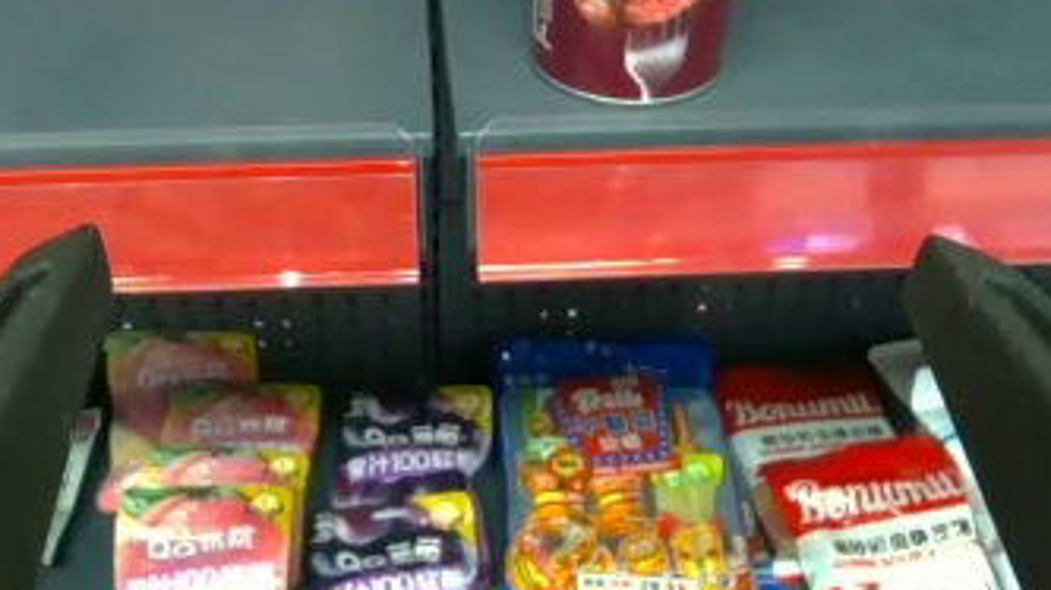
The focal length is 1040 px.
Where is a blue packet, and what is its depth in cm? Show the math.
Location: (632, 566)
Edge pixels: (509, 493), (740, 493)
Size in the image = 740 - 509 = 231 px
Physical size: about 15.2 cm
Depth = focal length * physical size / size in the image = 1040 * 15.2 / 231 = 68.4 cm
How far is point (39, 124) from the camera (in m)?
0.33
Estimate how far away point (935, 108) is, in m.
0.33
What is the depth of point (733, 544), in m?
0.66
